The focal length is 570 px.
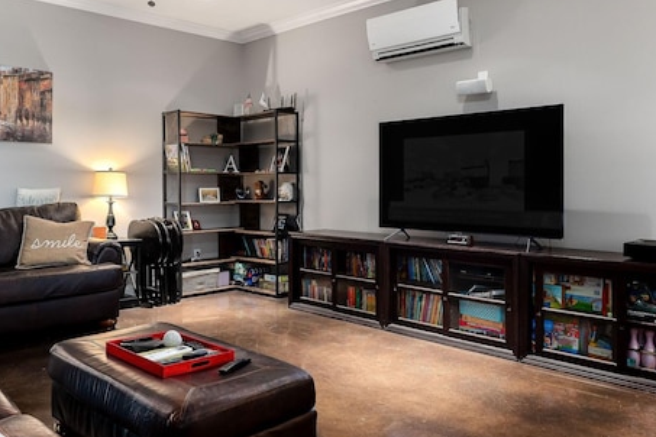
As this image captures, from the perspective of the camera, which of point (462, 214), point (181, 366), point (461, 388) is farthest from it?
point (462, 214)

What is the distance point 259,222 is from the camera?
6018 mm

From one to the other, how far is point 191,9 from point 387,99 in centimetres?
203

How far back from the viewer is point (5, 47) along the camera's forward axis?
14.8 feet

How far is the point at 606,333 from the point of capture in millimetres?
3346

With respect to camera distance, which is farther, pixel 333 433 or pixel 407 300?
pixel 407 300

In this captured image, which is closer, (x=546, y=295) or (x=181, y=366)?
(x=181, y=366)

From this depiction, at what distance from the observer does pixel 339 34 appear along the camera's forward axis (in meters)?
5.15

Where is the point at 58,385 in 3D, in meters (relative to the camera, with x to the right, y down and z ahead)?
(-1.09, 0.68, 2.33)

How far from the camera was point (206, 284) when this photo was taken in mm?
5700

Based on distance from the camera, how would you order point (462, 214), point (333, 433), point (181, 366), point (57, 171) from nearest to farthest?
point (181, 366), point (333, 433), point (462, 214), point (57, 171)

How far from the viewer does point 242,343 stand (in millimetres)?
3893

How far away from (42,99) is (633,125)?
450cm

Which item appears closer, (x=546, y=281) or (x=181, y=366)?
(x=181, y=366)

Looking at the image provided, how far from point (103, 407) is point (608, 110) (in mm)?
3317

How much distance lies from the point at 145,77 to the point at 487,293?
374cm

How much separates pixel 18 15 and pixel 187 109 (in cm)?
172

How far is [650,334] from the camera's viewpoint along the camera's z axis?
3.16 metres

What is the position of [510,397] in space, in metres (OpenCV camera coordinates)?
(0.94, 0.92, 2.99)

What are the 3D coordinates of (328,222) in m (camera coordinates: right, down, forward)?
(0.00, 0.03, 5.37)

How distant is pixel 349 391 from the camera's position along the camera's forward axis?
3.05 meters

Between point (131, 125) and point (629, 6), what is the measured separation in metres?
4.20

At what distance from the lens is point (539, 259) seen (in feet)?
11.4
